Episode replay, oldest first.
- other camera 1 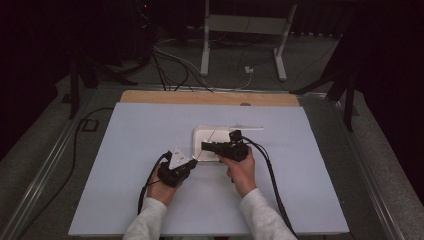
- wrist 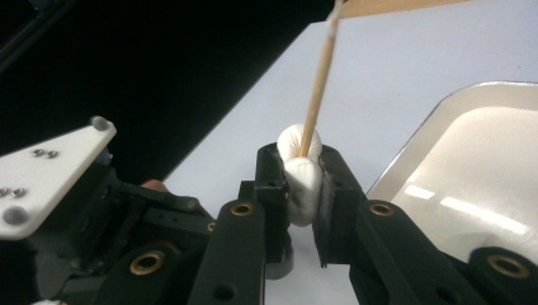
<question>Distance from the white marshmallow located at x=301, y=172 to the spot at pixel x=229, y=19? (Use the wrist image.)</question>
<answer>About 103.7 centimetres.</answer>
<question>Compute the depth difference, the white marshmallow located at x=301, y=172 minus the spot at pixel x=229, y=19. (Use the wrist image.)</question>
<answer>Estimated -90.4 centimetres.</answer>
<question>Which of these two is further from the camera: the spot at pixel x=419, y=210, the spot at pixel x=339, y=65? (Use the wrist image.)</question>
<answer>That would be the spot at pixel x=339, y=65.</answer>
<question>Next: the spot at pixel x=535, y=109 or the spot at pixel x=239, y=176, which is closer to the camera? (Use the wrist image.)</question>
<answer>It looks like the spot at pixel x=535, y=109 is nearer.</answer>
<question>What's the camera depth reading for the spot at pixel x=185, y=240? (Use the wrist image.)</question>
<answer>Maybe 15.7 centimetres.</answer>
